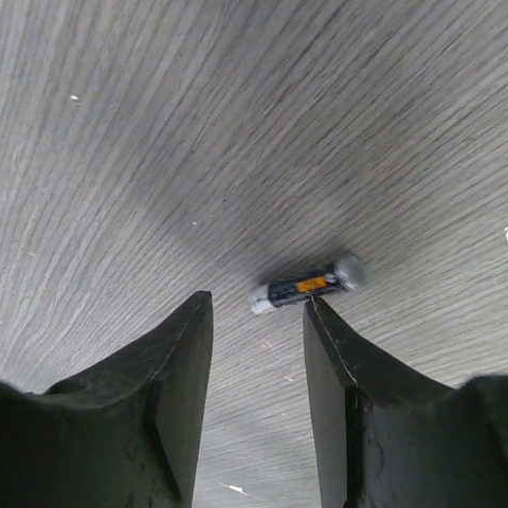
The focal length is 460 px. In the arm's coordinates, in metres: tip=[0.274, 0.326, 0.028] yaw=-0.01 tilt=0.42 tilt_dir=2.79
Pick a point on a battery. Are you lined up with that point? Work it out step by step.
Battery: at (338, 277)
Where the gripper would land: (271, 284)
Gap right in the image ≈ 0.023 m
Gap up in the image ≈ 0.013 m
Image right, in the arm's axes = (cos(yaw), sin(yaw)) = (cos(-0.01), sin(-0.01)) = (1.000, -0.010)
Image up, in the arm's axes = (-sin(yaw), cos(yaw)) = (0.010, 1.000)
Move = gap right · image right + gap up · image up = 0.023 · (1.000, -0.010) + 0.013 · (0.010, 1.000) = (0.023, 0.013) m
New position = tip + move = (0.274, 0.326) + (0.023, 0.013) = (0.297, 0.339) m
Distance to move = √(0.023² + 0.013²) = 0.026 m
Lined up (within 0.02 m)? 0.026 ≥ 0.02, so no
